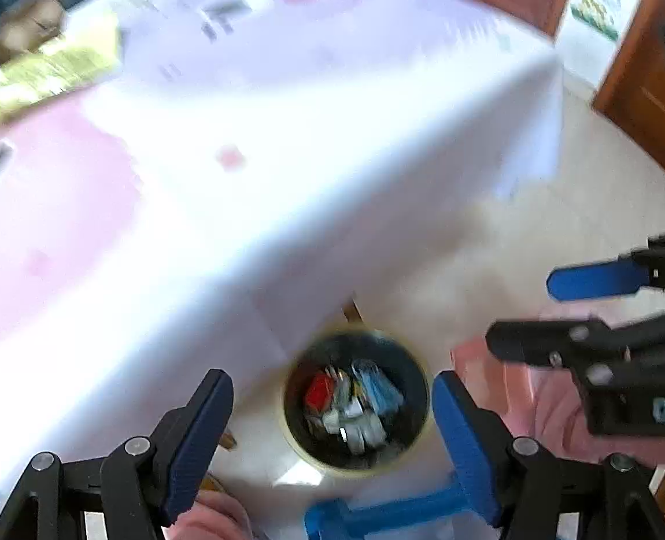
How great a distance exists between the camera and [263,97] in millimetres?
180

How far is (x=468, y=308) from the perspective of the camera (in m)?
0.847

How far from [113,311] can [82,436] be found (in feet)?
0.208

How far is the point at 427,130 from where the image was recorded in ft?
0.582

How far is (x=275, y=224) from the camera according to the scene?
0.146 metres

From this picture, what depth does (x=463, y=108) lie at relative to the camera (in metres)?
0.188

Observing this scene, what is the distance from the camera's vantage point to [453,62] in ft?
0.661

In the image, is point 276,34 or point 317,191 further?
point 276,34

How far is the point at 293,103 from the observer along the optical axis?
0.177 metres

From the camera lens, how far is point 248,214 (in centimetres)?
14.5

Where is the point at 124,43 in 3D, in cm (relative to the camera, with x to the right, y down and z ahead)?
(-19.4, -21.3, 23.9)

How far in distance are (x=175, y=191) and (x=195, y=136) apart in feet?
0.121

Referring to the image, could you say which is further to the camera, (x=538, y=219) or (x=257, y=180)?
(x=538, y=219)

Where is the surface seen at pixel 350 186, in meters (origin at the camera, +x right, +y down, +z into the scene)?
(0.008, -0.038, 0.160)

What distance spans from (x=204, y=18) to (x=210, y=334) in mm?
279

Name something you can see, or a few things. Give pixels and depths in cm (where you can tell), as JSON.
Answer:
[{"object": "blue mask", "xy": [381, 390], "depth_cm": 67.7}, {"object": "yellow packet", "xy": [47, 71]}, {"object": "red packet", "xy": [319, 393], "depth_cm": 67.4}]

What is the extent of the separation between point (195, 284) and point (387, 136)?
0.113m
